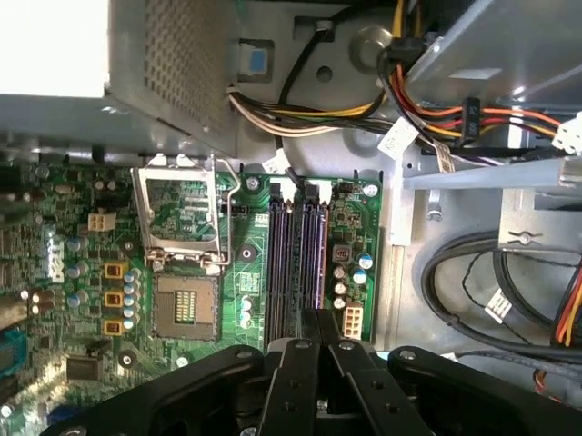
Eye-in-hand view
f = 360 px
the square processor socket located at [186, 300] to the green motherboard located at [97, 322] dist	6 centimetres.
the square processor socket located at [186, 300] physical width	4 centimetres.
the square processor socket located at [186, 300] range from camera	23 centimetres.
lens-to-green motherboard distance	23 centimetres.
